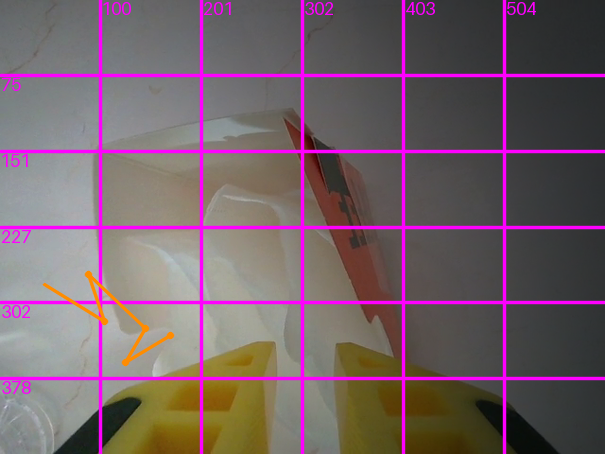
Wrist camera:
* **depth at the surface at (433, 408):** 6.7 centimeters.
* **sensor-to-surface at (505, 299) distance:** 18.9 centimeters.
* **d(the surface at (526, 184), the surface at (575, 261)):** 4.5 centimeters.
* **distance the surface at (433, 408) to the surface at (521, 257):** 15.2 centimeters.
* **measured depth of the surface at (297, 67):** 21.8 centimeters.
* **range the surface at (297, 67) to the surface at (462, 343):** 17.8 centimeters.
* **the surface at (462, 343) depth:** 19.0 centimeters.
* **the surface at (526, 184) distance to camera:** 19.1 centimeters.
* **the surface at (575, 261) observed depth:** 18.5 centimeters.
